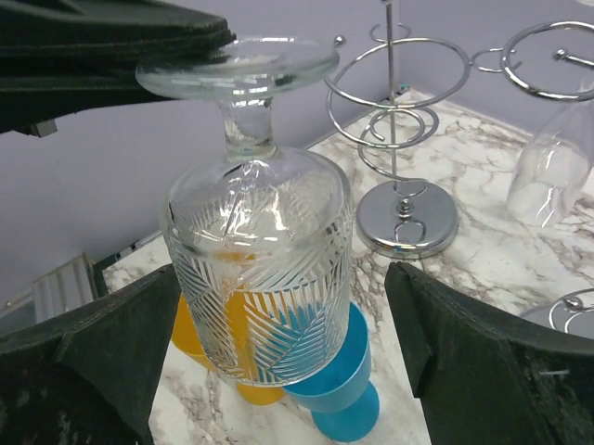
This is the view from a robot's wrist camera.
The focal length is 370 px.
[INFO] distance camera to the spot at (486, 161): 0.591 m.
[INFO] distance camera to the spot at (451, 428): 0.094 m.
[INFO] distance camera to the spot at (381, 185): 0.577 m.
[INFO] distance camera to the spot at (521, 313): 0.413 m.
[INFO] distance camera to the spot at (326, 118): 0.766 m.
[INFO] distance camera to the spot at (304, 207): 0.111 m.
